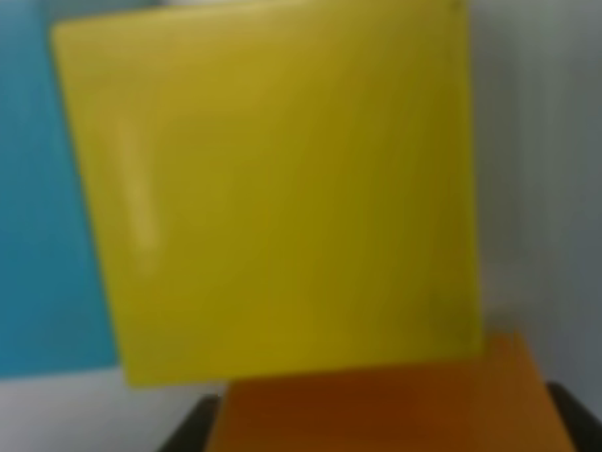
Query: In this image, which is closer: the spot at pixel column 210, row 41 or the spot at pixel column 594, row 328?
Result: spot at pixel column 210, row 41
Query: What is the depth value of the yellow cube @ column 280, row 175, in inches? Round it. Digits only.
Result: 3
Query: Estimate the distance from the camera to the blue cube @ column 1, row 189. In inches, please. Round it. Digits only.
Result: 4
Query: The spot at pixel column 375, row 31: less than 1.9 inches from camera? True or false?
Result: false
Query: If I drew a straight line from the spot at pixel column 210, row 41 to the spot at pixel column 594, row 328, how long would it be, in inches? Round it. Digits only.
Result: 3
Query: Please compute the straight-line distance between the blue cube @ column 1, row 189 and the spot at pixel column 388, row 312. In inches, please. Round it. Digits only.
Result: 2
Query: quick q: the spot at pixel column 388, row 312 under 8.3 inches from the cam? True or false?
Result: true
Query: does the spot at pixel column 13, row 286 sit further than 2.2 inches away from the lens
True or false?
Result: true
